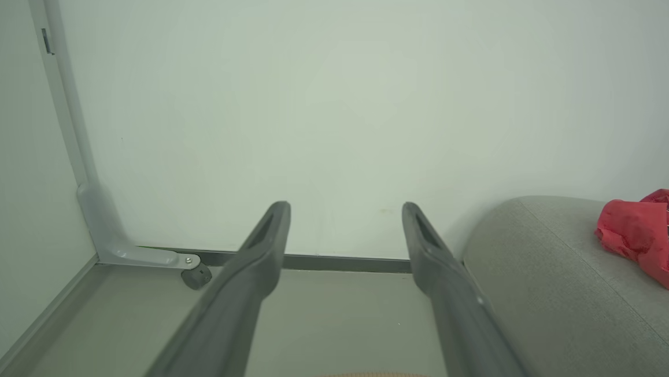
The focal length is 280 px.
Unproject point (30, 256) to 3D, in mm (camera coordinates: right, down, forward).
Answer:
(-481, 108, 437)

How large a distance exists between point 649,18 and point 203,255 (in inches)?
41.98

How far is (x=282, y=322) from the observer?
2.038 ft

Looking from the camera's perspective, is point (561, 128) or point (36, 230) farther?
point (561, 128)

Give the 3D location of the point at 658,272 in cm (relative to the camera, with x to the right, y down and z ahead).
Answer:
(48.5, 12.7, 38.7)

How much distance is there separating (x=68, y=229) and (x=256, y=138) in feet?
1.244

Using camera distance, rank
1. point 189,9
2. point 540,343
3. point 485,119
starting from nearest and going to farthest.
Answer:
point 189,9 → point 540,343 → point 485,119

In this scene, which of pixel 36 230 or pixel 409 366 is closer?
pixel 36 230

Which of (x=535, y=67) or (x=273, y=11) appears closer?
(x=273, y=11)

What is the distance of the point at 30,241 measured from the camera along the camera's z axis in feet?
1.424

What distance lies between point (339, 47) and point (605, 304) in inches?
23.21

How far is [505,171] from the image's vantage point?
2.155ft

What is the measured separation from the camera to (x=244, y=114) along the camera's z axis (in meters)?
0.527

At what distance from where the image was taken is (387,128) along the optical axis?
0.570m

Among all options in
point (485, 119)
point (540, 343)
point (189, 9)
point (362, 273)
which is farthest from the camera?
point (362, 273)

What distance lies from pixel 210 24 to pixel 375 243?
0.590 metres

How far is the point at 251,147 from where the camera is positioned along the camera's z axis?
0.563 meters

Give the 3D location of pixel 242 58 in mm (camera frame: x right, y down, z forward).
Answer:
(-155, -220, 473)

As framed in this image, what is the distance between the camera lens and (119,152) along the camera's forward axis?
53.8 centimetres

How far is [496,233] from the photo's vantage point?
62.8 cm

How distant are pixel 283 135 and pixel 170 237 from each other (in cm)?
36.8

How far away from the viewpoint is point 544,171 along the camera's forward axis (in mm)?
665

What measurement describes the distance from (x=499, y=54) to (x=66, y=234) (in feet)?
2.832
